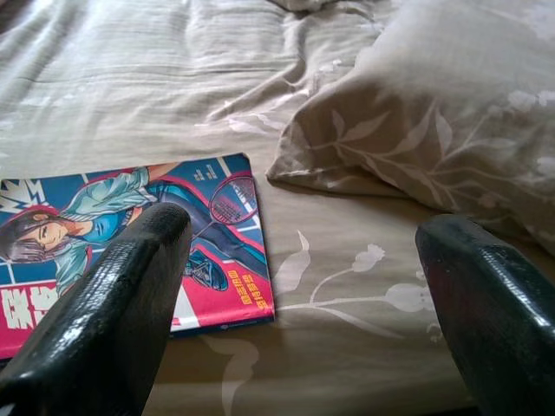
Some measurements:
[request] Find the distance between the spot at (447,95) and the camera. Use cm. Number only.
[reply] 25.4
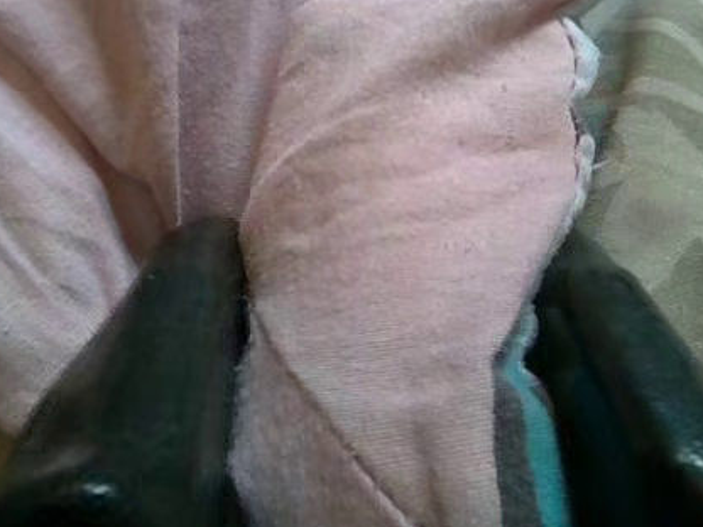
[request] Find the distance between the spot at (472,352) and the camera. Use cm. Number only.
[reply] 6.6
